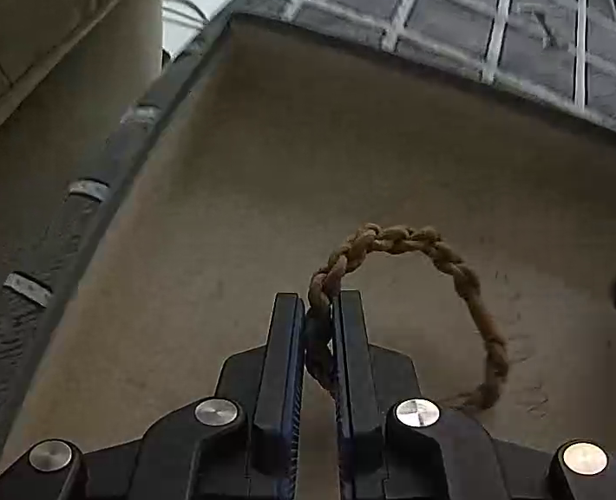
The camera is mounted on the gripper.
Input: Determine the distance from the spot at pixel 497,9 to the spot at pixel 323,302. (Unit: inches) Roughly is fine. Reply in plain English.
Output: Between the spot at pixel 497,9 and the spot at pixel 323,302, the distance is 7 in.
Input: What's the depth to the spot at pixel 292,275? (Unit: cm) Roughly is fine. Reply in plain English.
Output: The depth of the spot at pixel 292,275 is 15 cm.
